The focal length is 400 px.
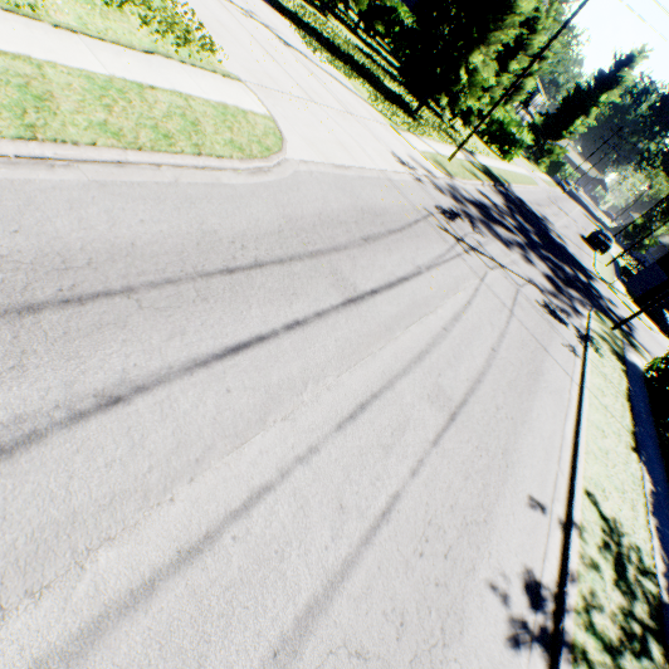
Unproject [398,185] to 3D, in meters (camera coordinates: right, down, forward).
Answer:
(2.07, -4.89, 13.70)

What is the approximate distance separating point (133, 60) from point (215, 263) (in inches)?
204

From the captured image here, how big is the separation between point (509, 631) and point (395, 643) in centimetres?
188

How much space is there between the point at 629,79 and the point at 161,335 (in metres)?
78.2

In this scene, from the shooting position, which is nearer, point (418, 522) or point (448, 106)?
point (418, 522)

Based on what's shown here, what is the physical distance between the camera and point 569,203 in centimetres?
6371

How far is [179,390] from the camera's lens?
13.5 feet

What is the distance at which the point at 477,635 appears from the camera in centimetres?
441

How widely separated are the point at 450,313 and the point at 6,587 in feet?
29.4

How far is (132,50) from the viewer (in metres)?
8.12

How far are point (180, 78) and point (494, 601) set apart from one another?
1077 centimetres

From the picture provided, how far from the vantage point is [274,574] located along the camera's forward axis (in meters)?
3.52

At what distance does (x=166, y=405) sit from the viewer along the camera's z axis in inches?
154

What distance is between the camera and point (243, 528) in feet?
11.8

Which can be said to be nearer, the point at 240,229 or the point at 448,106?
the point at 240,229

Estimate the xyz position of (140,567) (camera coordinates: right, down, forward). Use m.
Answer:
(-1.50, 1.80, 2.95)

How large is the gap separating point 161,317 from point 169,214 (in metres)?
2.02

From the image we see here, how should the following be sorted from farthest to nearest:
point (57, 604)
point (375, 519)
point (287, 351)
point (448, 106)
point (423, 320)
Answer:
point (448, 106), point (423, 320), point (287, 351), point (375, 519), point (57, 604)

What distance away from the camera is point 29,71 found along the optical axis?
19.0ft

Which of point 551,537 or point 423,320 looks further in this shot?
point 423,320

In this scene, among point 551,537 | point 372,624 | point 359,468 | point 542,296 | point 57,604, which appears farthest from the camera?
point 542,296

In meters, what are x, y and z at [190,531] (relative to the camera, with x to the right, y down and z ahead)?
(-1.24, 1.69, 3.33)

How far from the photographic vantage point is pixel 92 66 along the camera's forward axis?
6889mm
